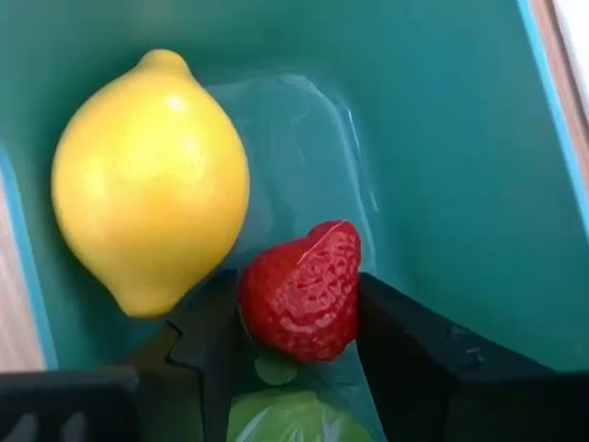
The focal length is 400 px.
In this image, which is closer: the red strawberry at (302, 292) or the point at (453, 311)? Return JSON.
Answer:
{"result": "red strawberry at (302, 292)"}
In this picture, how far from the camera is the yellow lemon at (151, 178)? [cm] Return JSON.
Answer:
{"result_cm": 7.4}
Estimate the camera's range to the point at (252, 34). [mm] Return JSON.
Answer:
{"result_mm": 108}
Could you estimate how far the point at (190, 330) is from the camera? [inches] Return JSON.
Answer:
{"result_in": 2.8}
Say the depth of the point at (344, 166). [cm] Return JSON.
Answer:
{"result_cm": 12.3}
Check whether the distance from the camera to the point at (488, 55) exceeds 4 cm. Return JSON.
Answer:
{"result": true}
